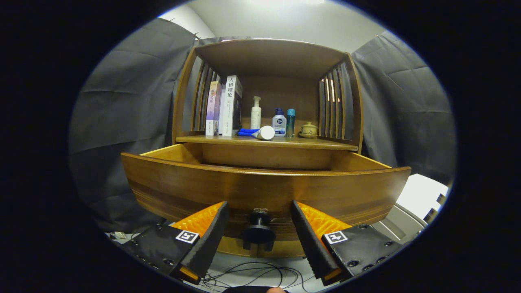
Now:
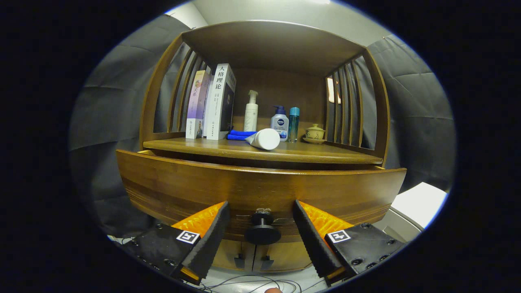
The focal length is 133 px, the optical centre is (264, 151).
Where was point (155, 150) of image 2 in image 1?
[187, 143]
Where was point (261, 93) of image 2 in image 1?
[264, 97]
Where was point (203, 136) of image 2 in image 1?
[219, 134]
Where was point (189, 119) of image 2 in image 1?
[208, 121]
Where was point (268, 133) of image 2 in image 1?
[267, 130]
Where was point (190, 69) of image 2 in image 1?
[205, 79]
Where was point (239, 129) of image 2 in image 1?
[247, 127]
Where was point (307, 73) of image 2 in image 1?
[302, 78]
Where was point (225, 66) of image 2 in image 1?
[234, 77]
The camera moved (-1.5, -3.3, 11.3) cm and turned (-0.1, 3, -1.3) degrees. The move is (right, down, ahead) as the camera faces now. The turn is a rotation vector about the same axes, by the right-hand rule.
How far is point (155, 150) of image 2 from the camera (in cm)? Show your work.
Same point in image 1: (187, 143)
Lens distortion: too large to triangulate
Depth by eye: about 20.5 cm
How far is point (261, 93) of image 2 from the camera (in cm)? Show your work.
Same point in image 1: (264, 97)
Lens distortion: too large to triangulate
Depth by eye: about 52.4 cm
